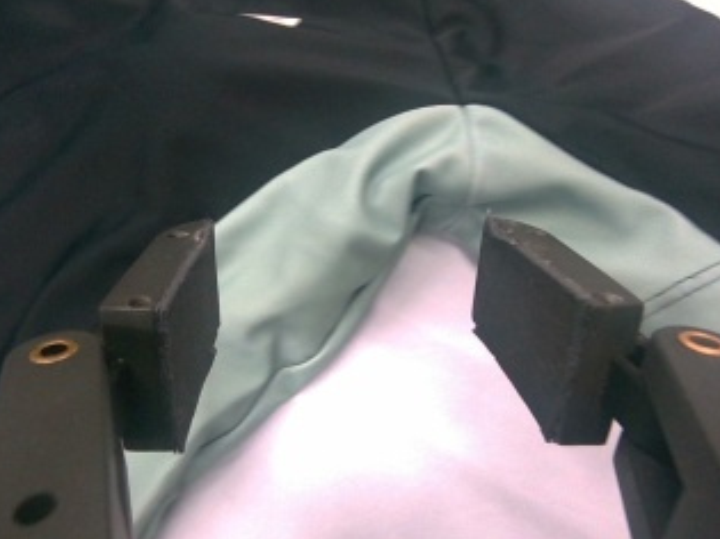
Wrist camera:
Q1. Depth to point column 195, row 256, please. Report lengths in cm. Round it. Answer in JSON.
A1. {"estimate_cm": 8}

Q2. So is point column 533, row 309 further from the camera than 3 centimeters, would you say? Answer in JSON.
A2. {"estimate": true}

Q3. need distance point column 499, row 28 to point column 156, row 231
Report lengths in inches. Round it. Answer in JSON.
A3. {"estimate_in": 6}

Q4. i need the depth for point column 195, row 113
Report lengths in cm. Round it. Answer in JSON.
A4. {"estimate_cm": 15}

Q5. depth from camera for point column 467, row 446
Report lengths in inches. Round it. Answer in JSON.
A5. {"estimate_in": 5}

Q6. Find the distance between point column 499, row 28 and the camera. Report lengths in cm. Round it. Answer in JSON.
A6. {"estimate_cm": 18}

